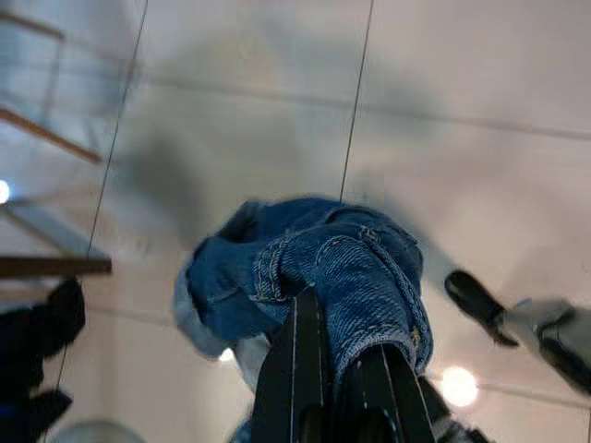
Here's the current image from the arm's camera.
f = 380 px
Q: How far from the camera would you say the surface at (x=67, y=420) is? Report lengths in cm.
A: approx. 84 cm
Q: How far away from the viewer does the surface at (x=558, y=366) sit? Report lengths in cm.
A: approx. 49 cm
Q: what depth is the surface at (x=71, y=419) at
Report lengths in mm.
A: approx. 840 mm
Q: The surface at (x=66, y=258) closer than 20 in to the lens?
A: no
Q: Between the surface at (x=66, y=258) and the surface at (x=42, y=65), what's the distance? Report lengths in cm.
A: approx. 52 cm
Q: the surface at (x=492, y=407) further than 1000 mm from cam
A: no
